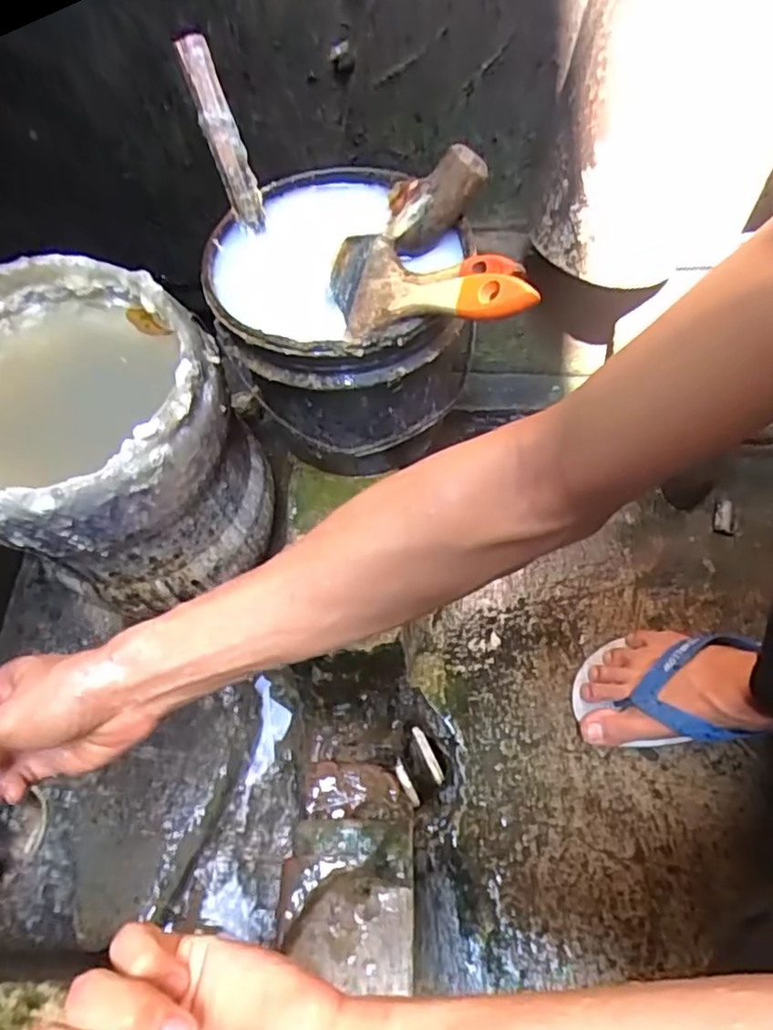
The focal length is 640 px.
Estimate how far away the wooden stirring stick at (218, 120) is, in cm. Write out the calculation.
Edge pixels: (185, 34), (257, 231)
Real size ≈ 15.6 cm
Size in the image = √((257 - 185)² + (231 - 34)²) = 210 px
Depth = focal length · real size / size in the image = 640 · 15.6 / 210 = 47.5 cm
